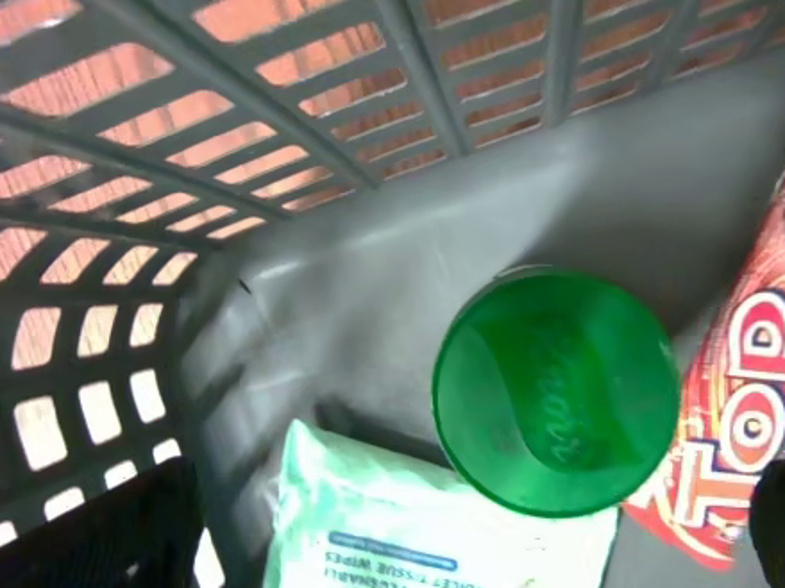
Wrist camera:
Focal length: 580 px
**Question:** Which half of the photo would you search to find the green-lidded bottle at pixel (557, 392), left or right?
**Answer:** Right.

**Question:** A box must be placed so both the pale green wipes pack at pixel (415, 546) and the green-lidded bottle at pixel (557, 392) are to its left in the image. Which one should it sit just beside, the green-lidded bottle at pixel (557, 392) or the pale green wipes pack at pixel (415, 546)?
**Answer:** The green-lidded bottle.

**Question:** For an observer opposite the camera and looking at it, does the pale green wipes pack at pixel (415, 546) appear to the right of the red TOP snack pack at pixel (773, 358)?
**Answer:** Yes.

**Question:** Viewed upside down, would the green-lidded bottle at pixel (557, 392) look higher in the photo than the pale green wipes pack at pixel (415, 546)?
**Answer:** No.

